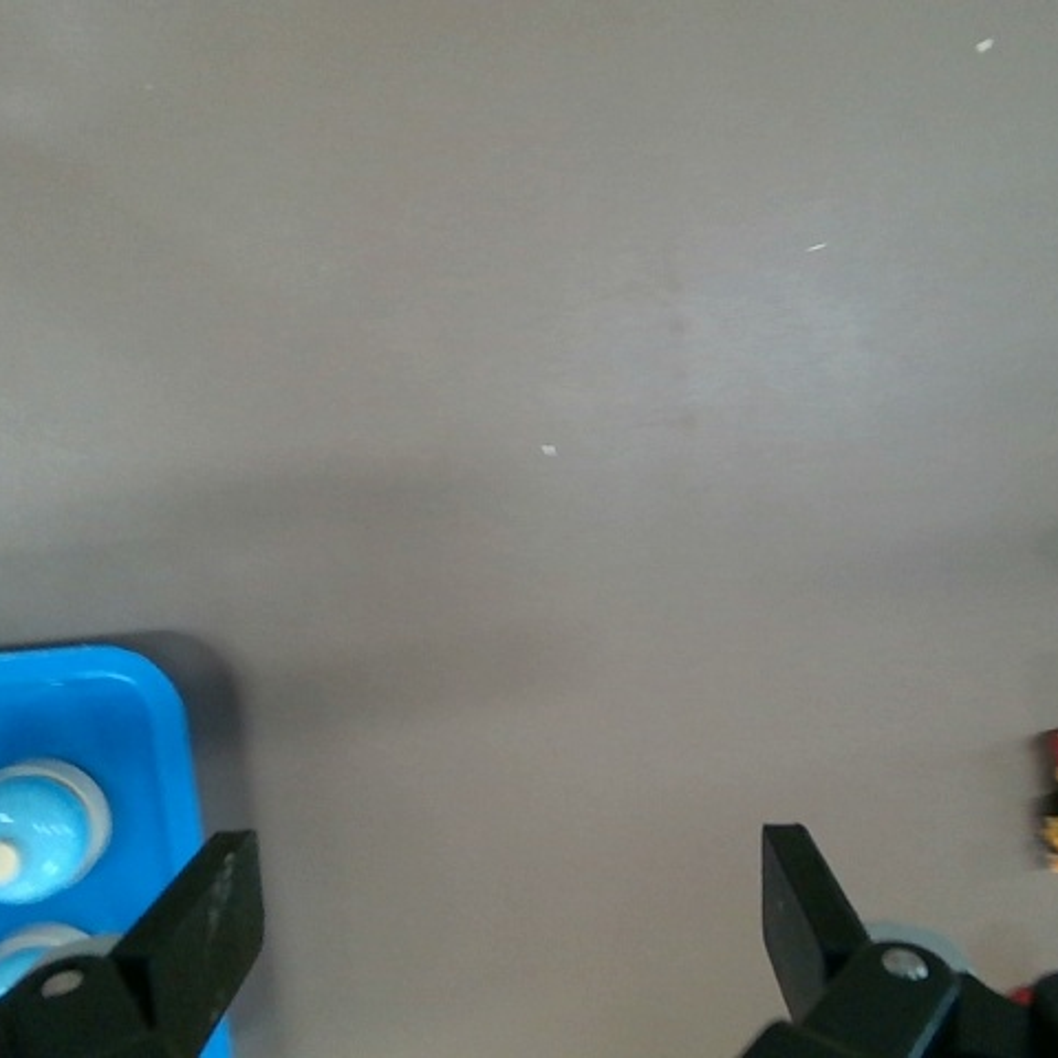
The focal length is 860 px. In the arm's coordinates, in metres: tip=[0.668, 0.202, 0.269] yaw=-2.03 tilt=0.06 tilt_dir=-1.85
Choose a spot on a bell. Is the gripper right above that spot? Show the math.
Bell: pixel (29, 829)
Going straight down, the gripper lands at: (510, 595)
Error right in the picture ≈ -0.219 m
Error up in the picture ≈ -0.096 m
Picture right, in the arm's axes = (cos(yaw), sin(yaw)) = (cos(-2.03), sin(-2.03)) = (-0.443, -0.896)
Picture up, in the arm's axes = (-sin(yaw), cos(yaw)) = (0.896, -0.443)
Move = error right · picture right + error up · picture up = -0.219 · (-0.443, -0.896) + (-0.096) · (0.896, -0.443) = (0.011, 0.239) m
New position = tip + move = (0.668, 0.202) + (0.011, 0.239) = (0.679, 0.441) m
Length of the move = √(0.011² + 0.239²) = 0.239 m
Lined up (within 0.02 m)? 0.239 ≥ 0.02, so no
